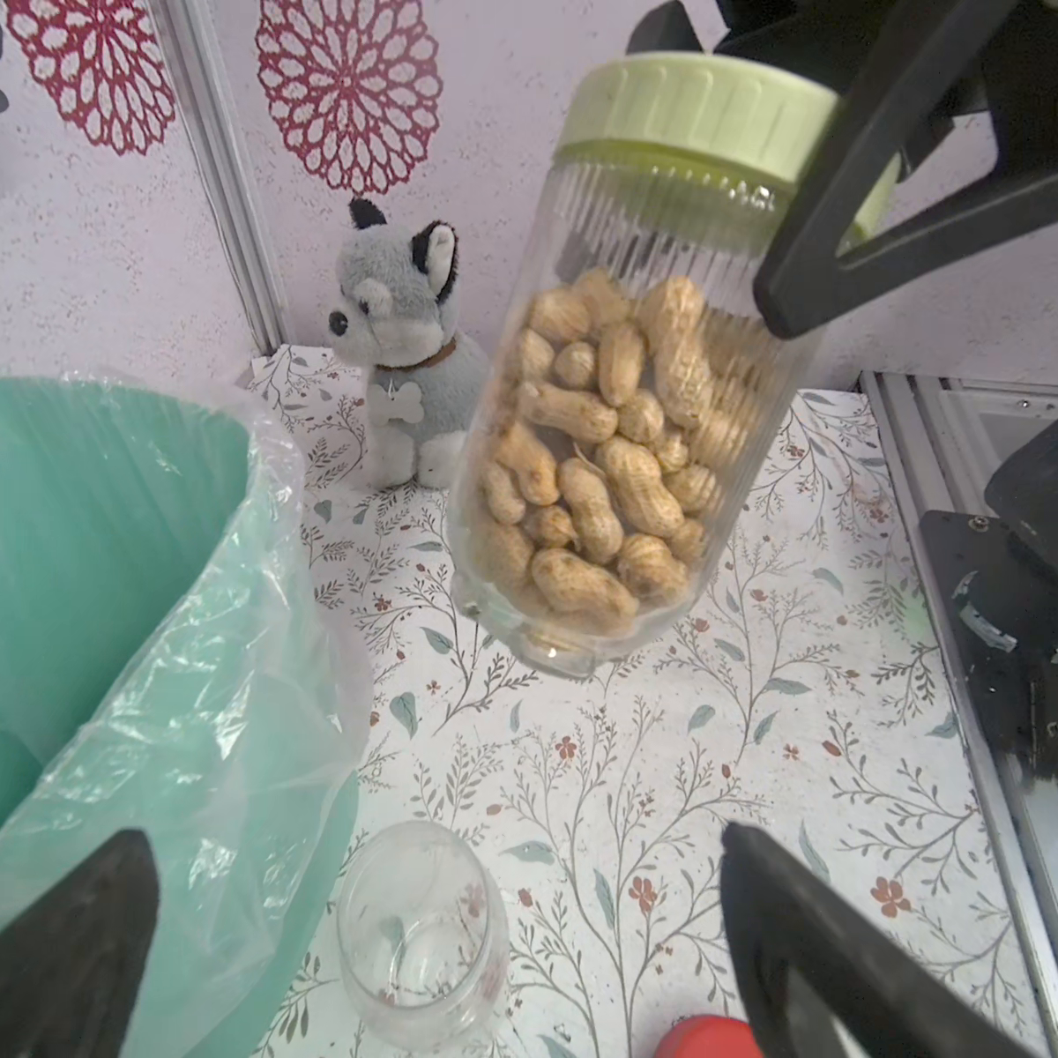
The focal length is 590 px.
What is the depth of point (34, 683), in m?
0.30
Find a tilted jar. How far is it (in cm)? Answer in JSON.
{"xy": [571, 631], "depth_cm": 16.2}
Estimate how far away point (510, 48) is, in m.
0.56
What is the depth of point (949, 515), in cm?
49.5
